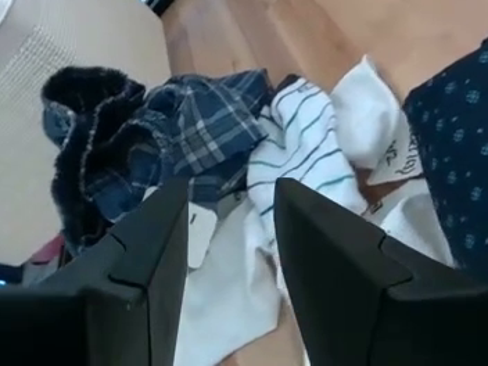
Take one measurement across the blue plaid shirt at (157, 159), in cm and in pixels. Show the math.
True size ≈ 13.1 cm
Edge pixels: (57, 157), (246, 161)
Size in pixels = √((246 − 57)² + (161 − 157)²) = 189 px
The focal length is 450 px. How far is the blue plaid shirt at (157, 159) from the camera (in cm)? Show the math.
Distance = focal length × true size / size in pixels = 450 × 13.1 / 189 = 31.2 cm
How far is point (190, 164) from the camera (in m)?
0.318
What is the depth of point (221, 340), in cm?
29.1
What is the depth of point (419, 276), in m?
0.060
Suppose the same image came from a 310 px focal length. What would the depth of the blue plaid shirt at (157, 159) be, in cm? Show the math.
Distance = focal length × true size / size in pixels = 310 × 13.1 / 189 = 21.5 cm
